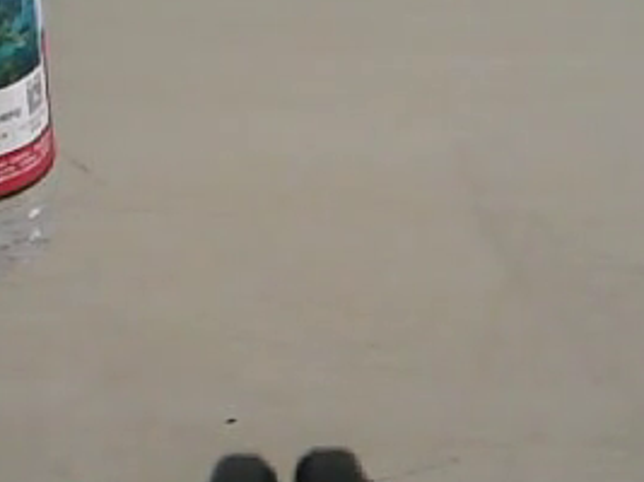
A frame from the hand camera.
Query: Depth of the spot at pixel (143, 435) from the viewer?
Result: It's 36.1 centimeters away.
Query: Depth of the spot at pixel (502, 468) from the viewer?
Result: It's 36.0 centimeters away.
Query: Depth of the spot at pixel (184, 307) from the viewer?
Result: It's 41.1 centimeters away.
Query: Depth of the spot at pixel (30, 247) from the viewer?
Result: It's 40.2 centimeters away.
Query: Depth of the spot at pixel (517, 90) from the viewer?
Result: It's 55.8 centimeters away.
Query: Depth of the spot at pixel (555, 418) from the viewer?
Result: It's 38.0 centimeters away.
